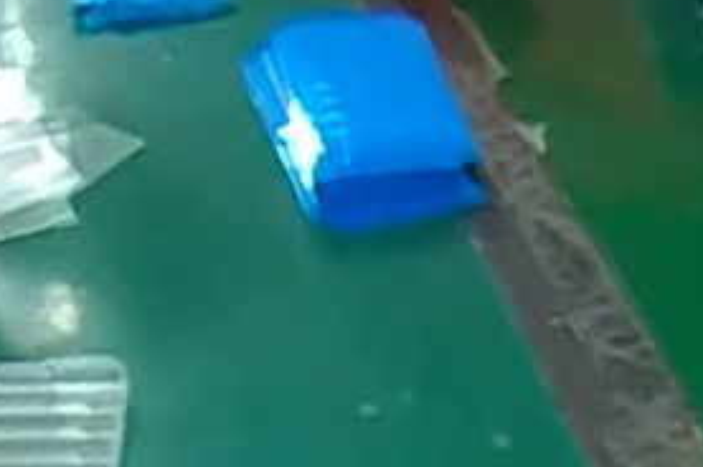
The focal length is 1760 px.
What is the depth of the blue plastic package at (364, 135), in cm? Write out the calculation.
Opposite edges: (311, 15), (406, 224)
Physical size ≈ 9.3 cm
Size in the image = √((406 − 311)² + (224 − 15)²) = 230 px
Depth = focal length × physical size / size in the image = 1760 × 9.3 / 230 = 71.2 cm
